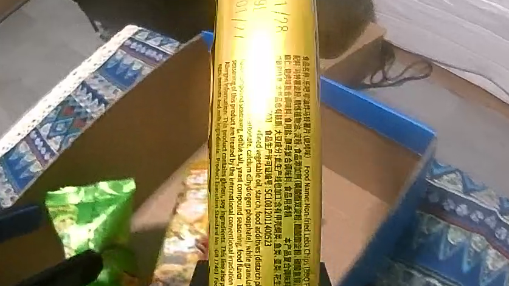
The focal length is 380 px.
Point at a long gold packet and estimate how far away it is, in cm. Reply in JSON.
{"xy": [264, 128], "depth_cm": 9.6}
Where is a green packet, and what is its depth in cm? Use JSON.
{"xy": [94, 213], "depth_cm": 26.2}
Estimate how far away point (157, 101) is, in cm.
31.7
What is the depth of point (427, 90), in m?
0.838
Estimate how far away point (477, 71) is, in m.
0.750
